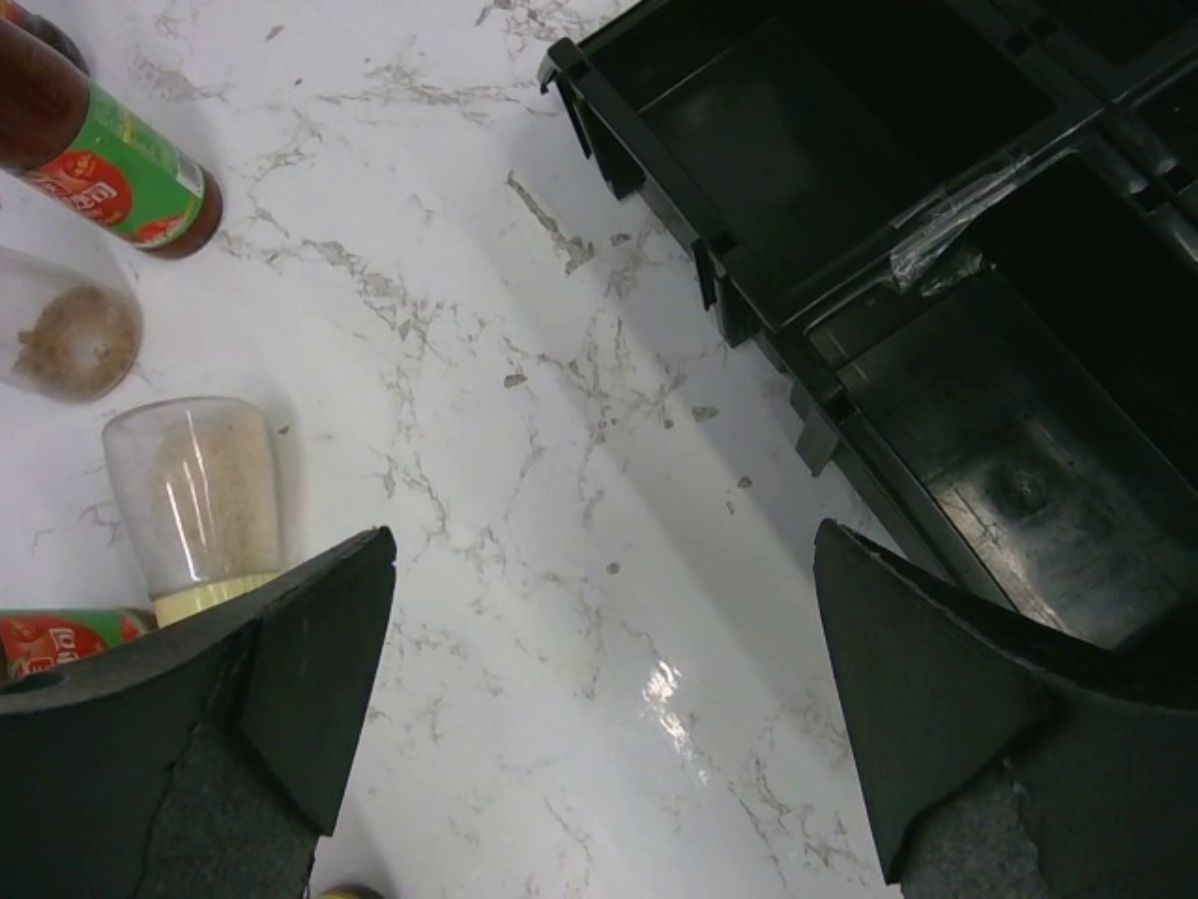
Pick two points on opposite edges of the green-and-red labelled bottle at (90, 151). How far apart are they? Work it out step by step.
True size ≈ 4.9 cm
Edges: (59, 199), (121, 106)
Apparent size = √((121 - 59)² + (199 - 106)²) = 112 px
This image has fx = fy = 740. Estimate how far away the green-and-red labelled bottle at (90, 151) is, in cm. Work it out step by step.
Distance = focal length · true size / apparent size = 740 · 4.9 / 112 = 32.4 cm
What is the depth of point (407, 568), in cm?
31.9
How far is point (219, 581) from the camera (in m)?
0.289
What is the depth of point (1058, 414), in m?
0.281
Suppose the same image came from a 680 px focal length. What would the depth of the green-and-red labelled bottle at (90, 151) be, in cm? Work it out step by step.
Distance = focal length · true size / apparent size = 680 · 4.9 / 112 = 29.8 cm
